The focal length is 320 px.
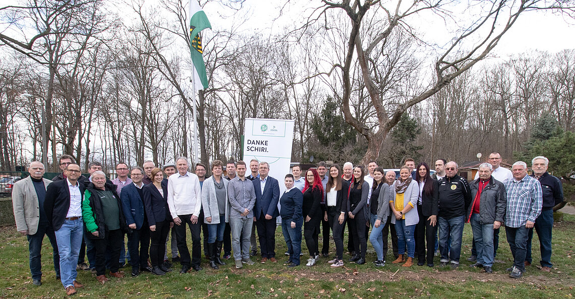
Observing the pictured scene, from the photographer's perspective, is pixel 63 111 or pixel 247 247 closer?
pixel 247 247

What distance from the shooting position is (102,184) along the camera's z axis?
5.05 meters

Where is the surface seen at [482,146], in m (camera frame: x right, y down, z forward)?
(20.77, -0.32, 34.00)

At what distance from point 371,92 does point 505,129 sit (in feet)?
99.2

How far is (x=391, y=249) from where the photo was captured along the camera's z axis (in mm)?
6949

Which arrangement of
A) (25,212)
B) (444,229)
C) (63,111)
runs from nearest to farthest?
(25,212) → (444,229) → (63,111)

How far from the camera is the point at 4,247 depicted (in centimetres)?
739

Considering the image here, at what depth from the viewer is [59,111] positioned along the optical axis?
80.4ft

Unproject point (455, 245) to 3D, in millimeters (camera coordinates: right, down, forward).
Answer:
(2957, 1699, 5641)

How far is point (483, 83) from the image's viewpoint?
107ft

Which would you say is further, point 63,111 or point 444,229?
point 63,111

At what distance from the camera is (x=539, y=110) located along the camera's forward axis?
106 feet

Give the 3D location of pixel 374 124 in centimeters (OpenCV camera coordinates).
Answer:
(688, -197, 2544)

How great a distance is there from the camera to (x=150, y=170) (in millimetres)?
5812

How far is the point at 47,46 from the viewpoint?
10.0 m

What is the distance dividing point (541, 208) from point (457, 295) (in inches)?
91.4

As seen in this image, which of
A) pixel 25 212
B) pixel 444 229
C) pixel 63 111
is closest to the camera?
pixel 25 212

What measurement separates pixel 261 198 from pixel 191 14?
622cm

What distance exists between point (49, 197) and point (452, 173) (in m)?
6.37

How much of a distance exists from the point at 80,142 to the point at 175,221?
2454 cm

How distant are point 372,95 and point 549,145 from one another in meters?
5.84

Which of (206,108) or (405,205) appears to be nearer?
(405,205)

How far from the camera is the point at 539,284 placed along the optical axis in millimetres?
4789
